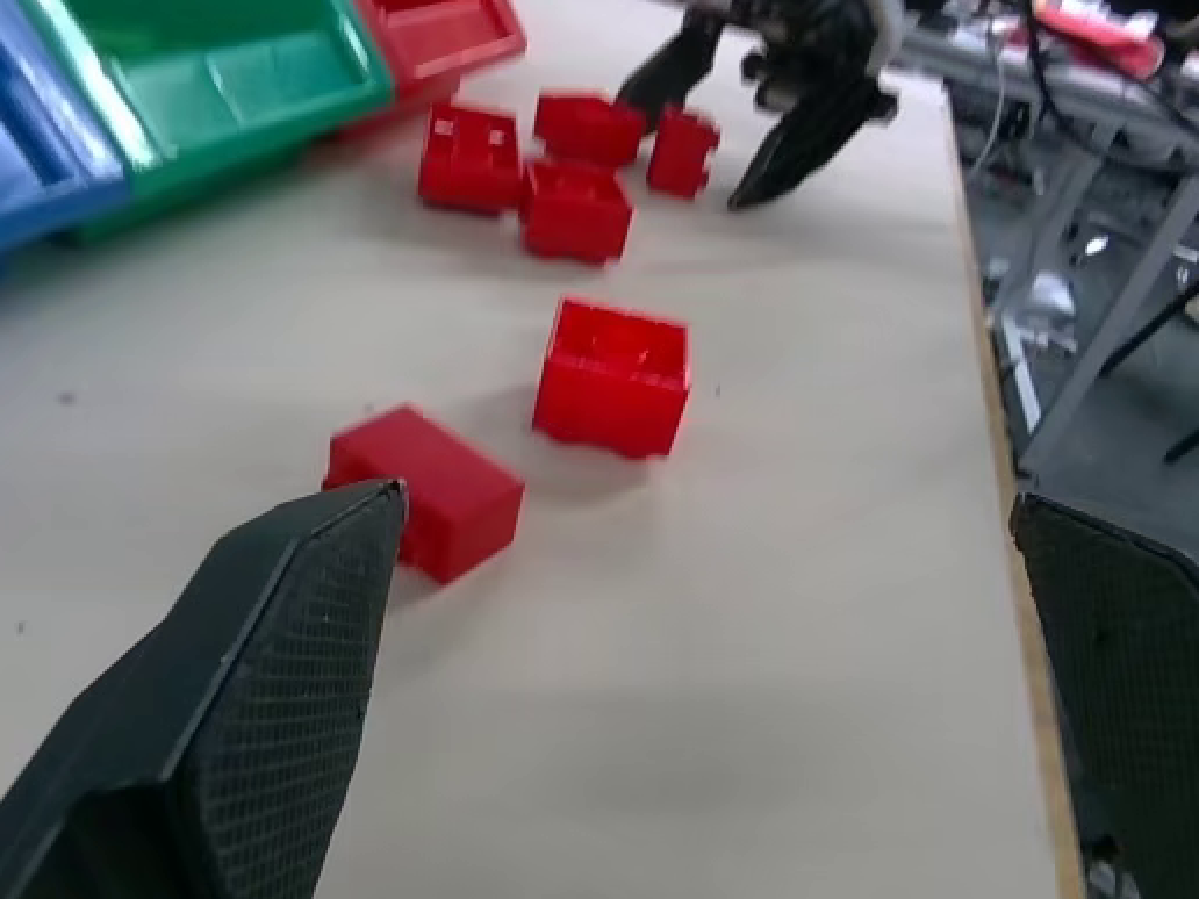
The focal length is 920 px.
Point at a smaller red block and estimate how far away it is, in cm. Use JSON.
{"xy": [472, 154], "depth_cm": 30.3}
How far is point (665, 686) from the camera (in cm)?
15.8
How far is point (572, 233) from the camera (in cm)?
28.9
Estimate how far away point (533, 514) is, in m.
0.19
